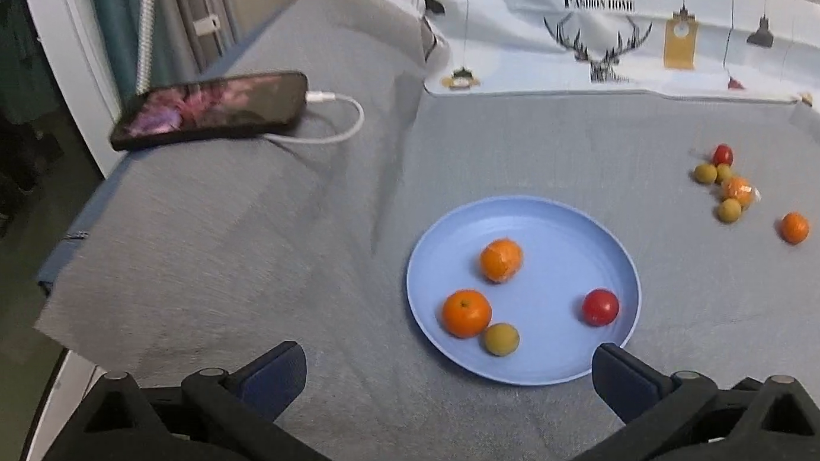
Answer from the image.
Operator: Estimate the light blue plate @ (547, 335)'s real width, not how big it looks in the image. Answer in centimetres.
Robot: Around 19.8 centimetres.
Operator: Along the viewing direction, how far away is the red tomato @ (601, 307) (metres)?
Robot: Around 0.342 metres.
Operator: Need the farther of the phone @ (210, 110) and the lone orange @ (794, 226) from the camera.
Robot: The lone orange.
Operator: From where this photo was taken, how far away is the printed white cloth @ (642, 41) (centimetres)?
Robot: Around 65.3 centimetres.
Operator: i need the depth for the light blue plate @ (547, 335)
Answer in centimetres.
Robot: Around 34.8 centimetres.
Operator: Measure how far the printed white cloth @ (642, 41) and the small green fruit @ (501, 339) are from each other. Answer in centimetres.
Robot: Around 60.4 centimetres.
